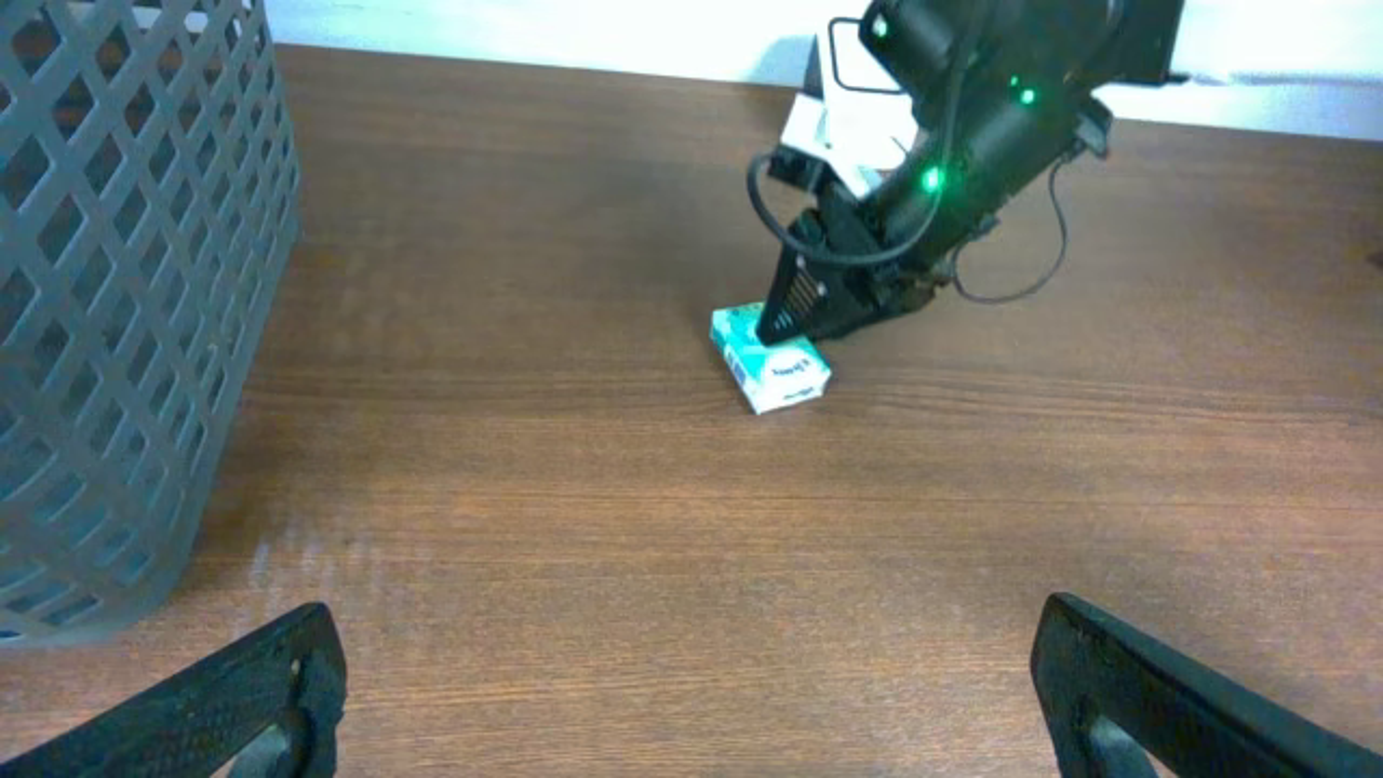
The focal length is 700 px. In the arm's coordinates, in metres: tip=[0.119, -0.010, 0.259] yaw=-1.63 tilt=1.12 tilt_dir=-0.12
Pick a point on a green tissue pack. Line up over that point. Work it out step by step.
Green tissue pack: pixel (781, 370)
Spot straight below the gripper: below the picture
Offset right in the picture ~ 0.091 m
Offset up in the picture ~ 0.256 m
Picture right, in the arm's axes = (cos(yaw), sin(yaw)) = (cos(-1.63), sin(-1.63)) = (-0.059, -0.998)
Picture up, in the arm's axes = (-sin(yaw), cos(yaw)) = (0.998, -0.059)
Move = offset right * picture right + offset up * picture up = 0.091 * (-0.059, -0.998) + 0.256 * (0.998, -0.059) = (0.250, -0.106) m
Goal = tip + move = (0.119, -0.010) + (0.250, -0.106) = (0.369, -0.116) m
Distance to move = sqrt(0.250**2 + (-0.106)**2) = 0.272 m
Lined up already (within 0.02 m)? 0.272 >= 0.02, so no
